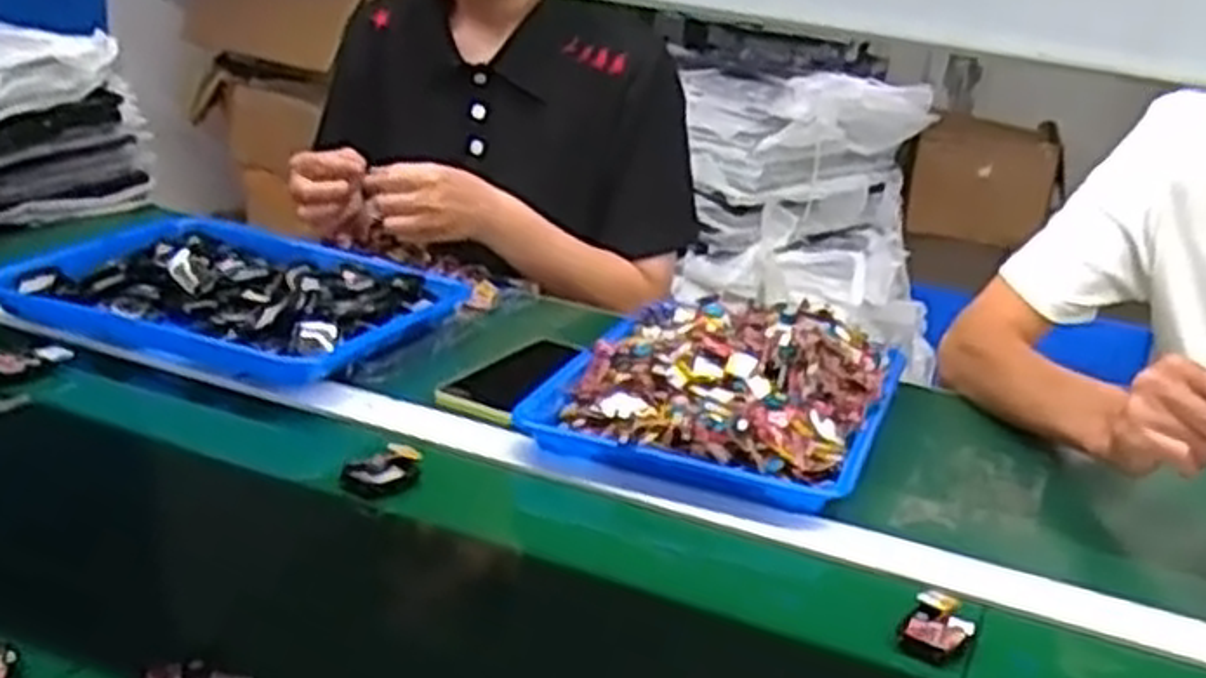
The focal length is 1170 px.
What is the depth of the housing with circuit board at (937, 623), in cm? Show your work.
Edge pixels: (951, 594), (915, 658)
True size ~ 4.3 cm
Size in pixels = sqrt((951 - 915)**2 + (658 - 594)**2) = 73 px
Distance from the camera = focal length * true size / size in pixels = 1170 * 4.3 / 73 = 68.9 cm
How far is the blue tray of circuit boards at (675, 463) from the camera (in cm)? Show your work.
Edge pixels: (512, 421), (884, 421)
True size ~ 29.2 cm
Size in pixels = 884 - 512 = 372 px
Distance from the camera = focal length * true size / size in pixels = 1170 * 29.2 / 372 = 91.8 cm
